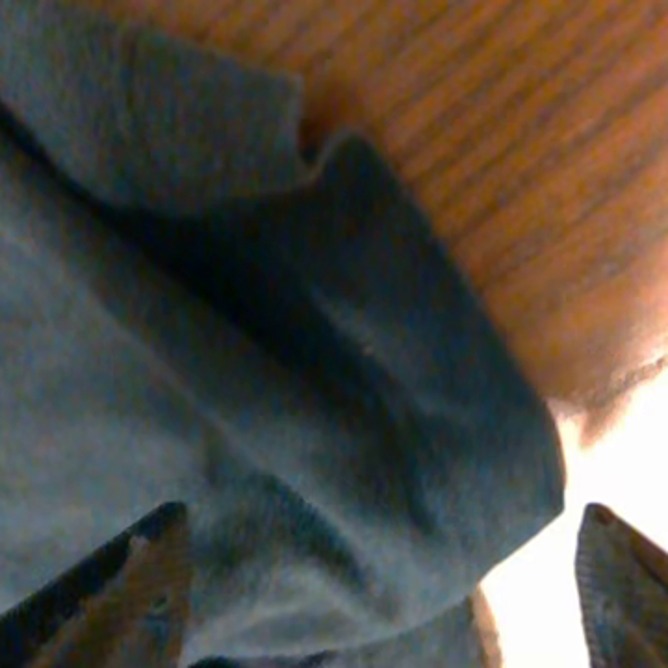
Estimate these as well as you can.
[request] How far across, left or right, is the grey garment at (110,336) from the jaws (centimeters)? Reply in plain English.
[reply] Centering the tool tip on the grey garment at (110,336) calls for a sideways translation of 4.8 centimeters to the left.
[request] on the wrist cam picture how far up or down is the grey garment at (110,336) from where the fingers aim
Use centimeters. Reply in plain English.
[reply] In the gripper's frame, the grey garment at (110,336) sits relative to its pointing line, up or down, at 2.6 centimeters up.
[request] Determine if the end effector, advanced 4 centimeters along its pointing direction, would still be short of the grey garment at (110,336). (yes/no)
[reply] no
